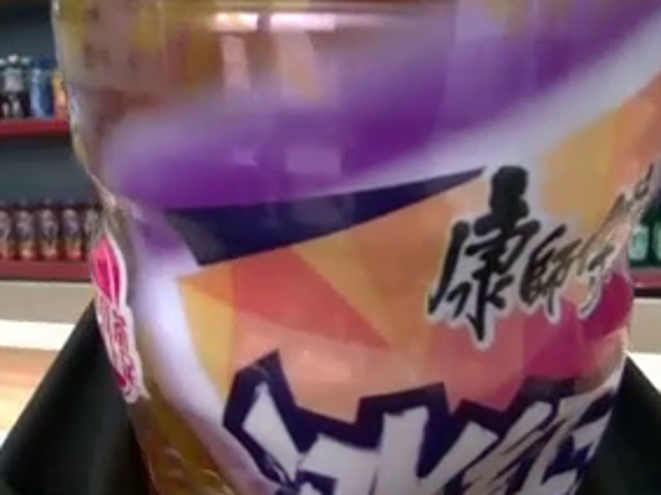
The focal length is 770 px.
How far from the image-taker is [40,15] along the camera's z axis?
1946mm

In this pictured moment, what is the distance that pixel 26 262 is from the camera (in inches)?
76.44

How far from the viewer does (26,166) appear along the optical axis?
2057 mm

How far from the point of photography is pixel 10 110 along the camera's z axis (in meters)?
1.829

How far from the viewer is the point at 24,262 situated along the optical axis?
6.368 feet
